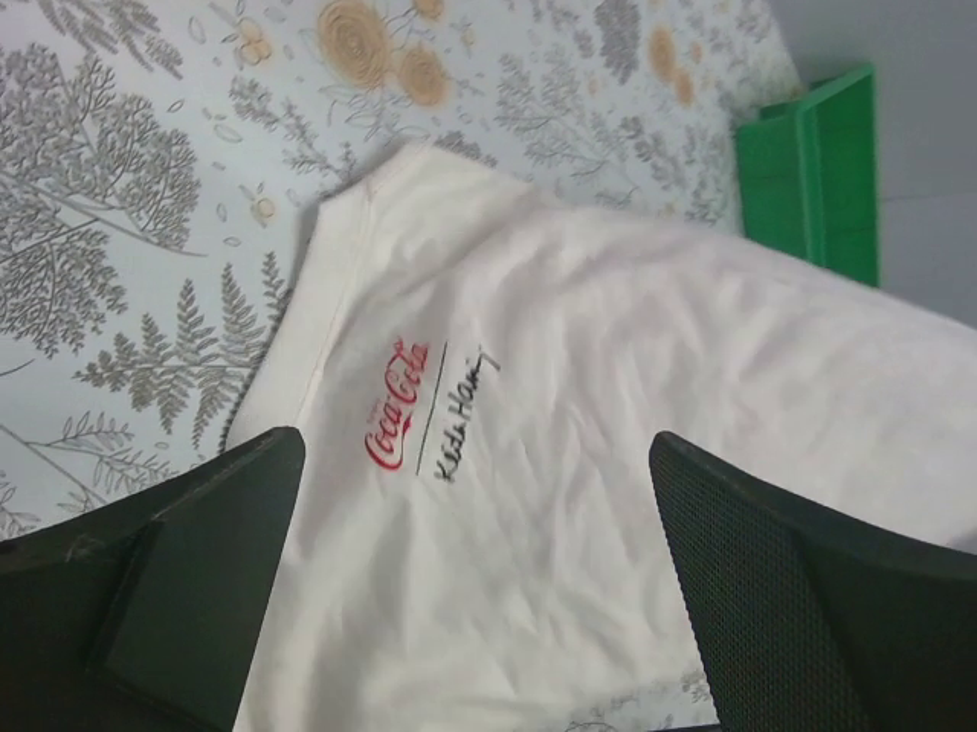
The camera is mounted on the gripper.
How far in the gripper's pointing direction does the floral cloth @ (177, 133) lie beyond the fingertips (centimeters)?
Along the gripper's pointing direction, the floral cloth @ (177, 133) lies ahead of the fingertips by 13.6 cm.
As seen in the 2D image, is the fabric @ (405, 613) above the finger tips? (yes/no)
No.
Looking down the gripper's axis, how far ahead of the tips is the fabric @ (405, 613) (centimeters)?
Projected onto the approach axis, the distance from the fingertips to the fabric @ (405, 613) comes to 0.6 cm.
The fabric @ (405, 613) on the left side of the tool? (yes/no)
yes
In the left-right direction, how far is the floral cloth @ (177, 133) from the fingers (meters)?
In the left-right direction, the floral cloth @ (177, 133) is displaced from the claw by 0.115 m left.
